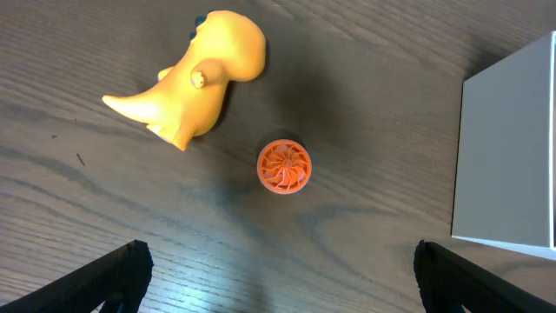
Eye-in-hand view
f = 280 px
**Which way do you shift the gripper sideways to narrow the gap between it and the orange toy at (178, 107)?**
left

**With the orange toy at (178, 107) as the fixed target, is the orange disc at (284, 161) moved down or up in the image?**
up

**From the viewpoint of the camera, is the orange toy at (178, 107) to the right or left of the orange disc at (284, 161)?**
left

